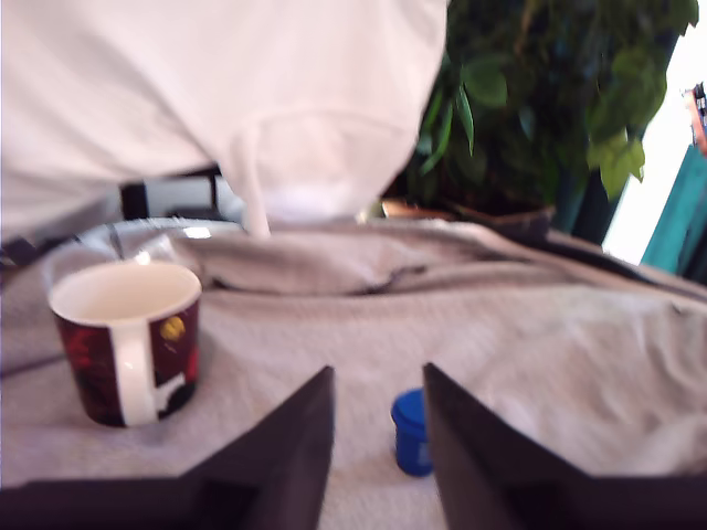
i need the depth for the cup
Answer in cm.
Roughly 28.2 centimetres.
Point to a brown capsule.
I can't find the brown capsule in this picture.
